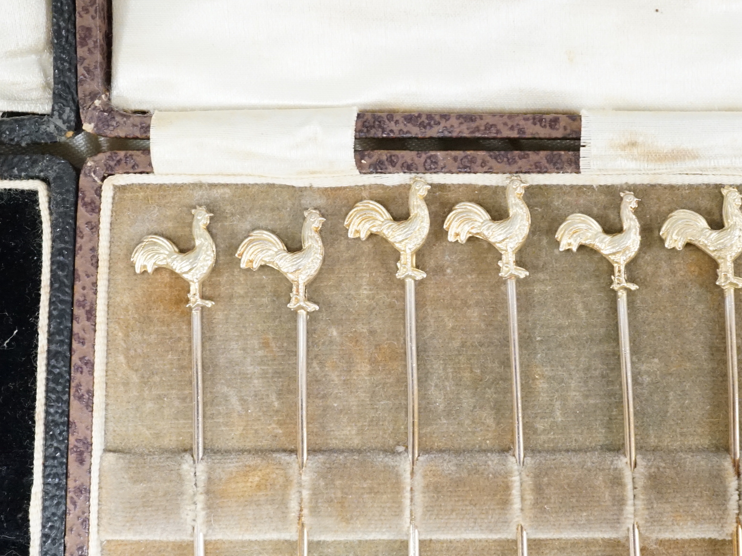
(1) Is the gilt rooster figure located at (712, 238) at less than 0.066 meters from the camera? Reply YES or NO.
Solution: NO
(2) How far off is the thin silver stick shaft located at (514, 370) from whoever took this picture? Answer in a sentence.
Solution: The camera is 0.135 meters from the thin silver stick shaft located at (514, 370).
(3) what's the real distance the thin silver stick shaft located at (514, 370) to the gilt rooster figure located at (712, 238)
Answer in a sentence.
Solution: It's about 0.033 meters.
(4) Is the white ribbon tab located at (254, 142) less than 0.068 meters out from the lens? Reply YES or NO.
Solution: NO
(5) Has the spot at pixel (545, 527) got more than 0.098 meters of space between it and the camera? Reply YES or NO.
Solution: YES
